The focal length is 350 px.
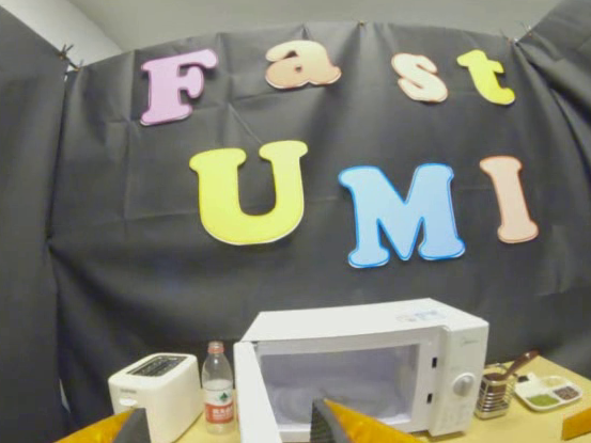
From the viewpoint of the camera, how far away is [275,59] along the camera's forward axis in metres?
1.121

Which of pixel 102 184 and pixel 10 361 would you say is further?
pixel 102 184

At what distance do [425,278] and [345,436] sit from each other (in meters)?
0.909

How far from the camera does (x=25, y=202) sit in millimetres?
799

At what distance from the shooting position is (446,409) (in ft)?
1.611

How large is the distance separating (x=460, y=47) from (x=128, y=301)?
169.3cm

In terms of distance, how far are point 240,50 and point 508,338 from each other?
144.7 centimetres

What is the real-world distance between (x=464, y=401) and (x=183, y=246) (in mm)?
827

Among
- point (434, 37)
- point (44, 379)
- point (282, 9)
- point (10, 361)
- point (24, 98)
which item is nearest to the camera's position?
point (10, 361)

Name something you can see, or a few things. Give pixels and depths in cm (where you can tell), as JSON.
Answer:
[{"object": "water bottle", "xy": [216, 388]}, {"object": "white toaster", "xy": [157, 393], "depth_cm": 52.0}, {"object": "white microwave", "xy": [362, 363], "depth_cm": 68.0}]

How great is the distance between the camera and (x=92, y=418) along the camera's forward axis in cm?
81.1

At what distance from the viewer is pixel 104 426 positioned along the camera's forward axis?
0.099 meters

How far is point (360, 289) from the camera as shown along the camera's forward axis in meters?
0.927

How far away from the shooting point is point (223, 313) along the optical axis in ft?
2.932

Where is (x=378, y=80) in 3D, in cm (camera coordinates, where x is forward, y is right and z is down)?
(109.7, 31.5, -56.4)

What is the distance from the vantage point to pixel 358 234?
0.961 metres

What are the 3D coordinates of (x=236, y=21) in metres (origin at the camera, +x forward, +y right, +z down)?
(2.284, -0.357, -1.836)

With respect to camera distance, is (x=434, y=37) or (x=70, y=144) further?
(x=434, y=37)
